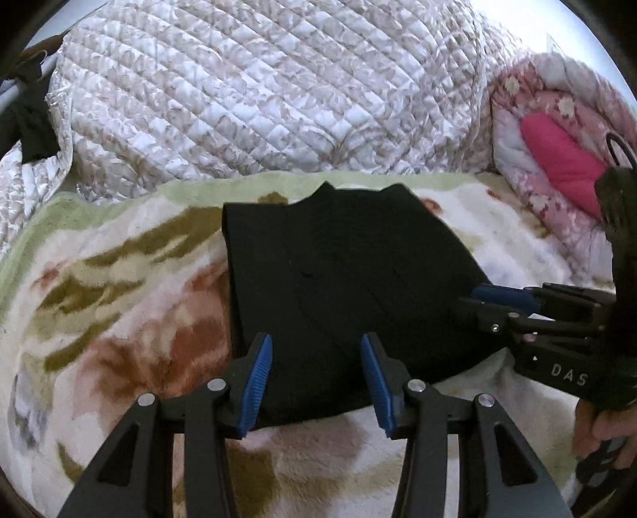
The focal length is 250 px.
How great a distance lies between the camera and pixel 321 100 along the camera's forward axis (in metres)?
0.307

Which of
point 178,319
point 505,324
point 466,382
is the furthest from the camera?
point 178,319

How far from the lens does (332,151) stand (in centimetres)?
35.2

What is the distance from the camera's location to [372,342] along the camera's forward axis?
106mm

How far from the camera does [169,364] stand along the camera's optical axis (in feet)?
0.470

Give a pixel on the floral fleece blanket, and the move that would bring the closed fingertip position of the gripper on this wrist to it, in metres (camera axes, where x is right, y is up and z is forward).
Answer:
(131, 319), offset (-0.158, -0.005, 0.036)

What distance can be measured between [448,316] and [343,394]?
0.086 meters

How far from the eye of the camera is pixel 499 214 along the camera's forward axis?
28.2cm

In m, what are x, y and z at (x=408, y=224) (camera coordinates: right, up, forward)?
(0.087, 0.046, 0.213)

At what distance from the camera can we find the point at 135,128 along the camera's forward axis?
24.9cm

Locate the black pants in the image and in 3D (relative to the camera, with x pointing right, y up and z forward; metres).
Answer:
[342, 286], at (0.019, -0.008, 0.164)

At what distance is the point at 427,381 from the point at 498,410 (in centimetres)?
8.0

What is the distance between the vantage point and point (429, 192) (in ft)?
1.084

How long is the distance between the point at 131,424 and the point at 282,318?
10.0 cm

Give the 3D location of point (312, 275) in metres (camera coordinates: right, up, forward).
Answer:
(-0.002, -0.001, 0.169)

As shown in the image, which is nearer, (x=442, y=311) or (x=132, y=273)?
(x=442, y=311)

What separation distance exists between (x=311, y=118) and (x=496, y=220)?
316mm

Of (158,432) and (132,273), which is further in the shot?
(132,273)

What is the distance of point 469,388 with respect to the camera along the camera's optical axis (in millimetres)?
133

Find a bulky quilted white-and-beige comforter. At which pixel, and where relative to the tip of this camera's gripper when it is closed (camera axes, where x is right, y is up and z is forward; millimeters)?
(258, 99), offset (-84, 294, 159)

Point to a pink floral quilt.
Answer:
(557, 160)
